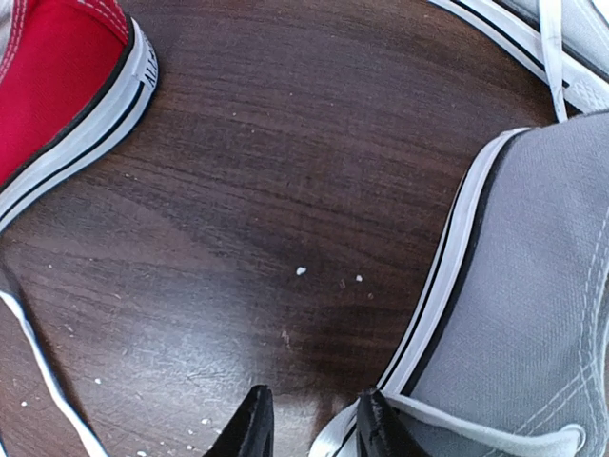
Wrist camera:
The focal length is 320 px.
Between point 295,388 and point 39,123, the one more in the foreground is point 39,123.
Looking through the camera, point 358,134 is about 118 mm away.
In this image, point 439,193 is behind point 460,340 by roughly 35 mm.
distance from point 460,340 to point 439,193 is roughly 58 mm
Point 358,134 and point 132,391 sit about 145 mm from each other.
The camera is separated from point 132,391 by 115 mm.
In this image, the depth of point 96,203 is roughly 117 mm.
